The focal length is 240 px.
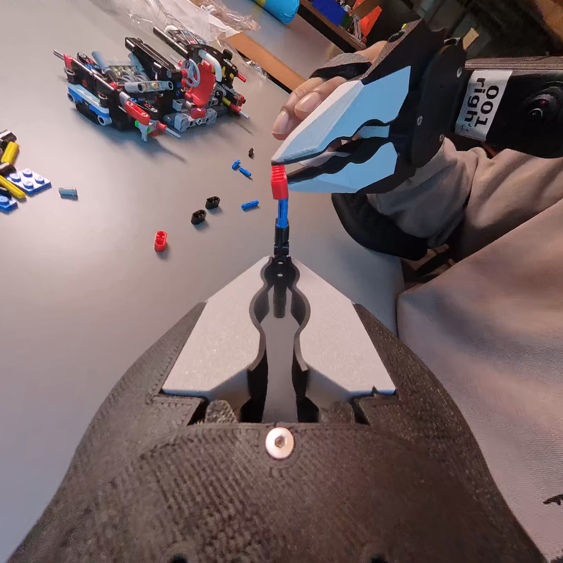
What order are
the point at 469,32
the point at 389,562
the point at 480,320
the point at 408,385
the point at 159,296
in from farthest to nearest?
the point at 469,32, the point at 480,320, the point at 159,296, the point at 408,385, the point at 389,562

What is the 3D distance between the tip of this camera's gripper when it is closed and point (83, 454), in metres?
0.122

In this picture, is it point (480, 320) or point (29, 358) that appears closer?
point (29, 358)

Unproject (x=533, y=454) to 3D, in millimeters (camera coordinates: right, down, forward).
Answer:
(166, 114, 156)

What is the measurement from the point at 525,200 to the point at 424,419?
0.325 meters

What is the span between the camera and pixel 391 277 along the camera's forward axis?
320 millimetres

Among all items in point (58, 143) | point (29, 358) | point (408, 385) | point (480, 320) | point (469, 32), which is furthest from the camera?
point (469, 32)

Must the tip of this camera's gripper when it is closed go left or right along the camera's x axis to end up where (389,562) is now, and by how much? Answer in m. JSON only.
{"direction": "right", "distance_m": 0.017}

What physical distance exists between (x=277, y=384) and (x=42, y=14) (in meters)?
0.485

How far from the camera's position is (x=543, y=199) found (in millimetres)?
246

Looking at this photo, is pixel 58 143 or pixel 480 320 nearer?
pixel 58 143

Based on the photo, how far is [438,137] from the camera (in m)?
0.188

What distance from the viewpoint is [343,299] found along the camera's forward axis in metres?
0.099

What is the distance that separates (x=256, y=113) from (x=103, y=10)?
0.824ft

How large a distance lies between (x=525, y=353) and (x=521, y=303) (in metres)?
0.046

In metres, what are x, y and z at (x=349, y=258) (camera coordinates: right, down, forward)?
(0.087, -0.030, 0.301)

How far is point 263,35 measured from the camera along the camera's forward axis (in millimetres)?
573

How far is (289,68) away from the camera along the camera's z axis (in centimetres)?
52.3

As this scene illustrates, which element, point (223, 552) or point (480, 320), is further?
point (480, 320)

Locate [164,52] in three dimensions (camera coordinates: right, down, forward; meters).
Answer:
(-0.182, -0.357, 0.369)

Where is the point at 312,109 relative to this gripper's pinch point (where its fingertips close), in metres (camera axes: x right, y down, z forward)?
(0.019, -0.093, -0.005)

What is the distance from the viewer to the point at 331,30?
1934 millimetres

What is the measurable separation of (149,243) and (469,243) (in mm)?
379

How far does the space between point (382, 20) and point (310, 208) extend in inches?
205.27

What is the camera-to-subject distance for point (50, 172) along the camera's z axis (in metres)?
0.177

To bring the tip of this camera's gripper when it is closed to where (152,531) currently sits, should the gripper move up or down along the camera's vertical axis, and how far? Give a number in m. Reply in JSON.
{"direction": "down", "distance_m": 0.056}

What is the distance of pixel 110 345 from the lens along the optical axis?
13.7 centimetres
